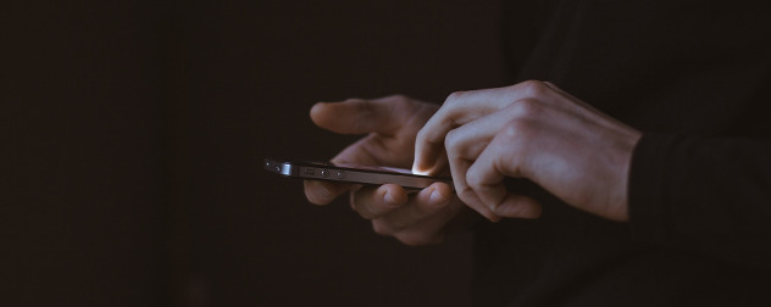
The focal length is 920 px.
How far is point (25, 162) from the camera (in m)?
0.79
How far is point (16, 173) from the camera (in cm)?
78.0
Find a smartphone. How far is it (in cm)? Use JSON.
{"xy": [353, 173], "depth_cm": 56.8}
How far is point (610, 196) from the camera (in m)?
0.45
